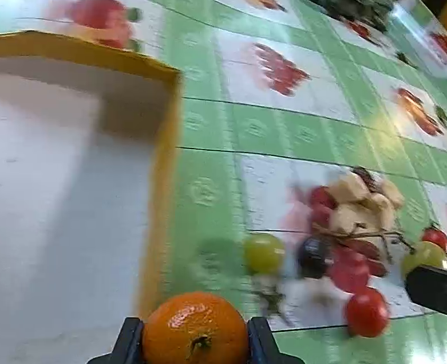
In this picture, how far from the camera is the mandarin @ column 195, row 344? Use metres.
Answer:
about 0.095 m
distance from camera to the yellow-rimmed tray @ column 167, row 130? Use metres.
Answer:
about 0.244 m
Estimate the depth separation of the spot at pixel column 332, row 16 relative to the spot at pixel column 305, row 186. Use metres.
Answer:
about 0.264 m
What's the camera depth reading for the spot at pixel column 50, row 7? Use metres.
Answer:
about 0.279 m
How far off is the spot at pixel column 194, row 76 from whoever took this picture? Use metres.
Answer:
about 0.317 m
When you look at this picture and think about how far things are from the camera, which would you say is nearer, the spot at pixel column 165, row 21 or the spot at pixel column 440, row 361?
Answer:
the spot at pixel column 440, row 361
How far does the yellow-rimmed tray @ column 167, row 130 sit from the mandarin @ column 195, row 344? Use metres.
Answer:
about 0.174 m
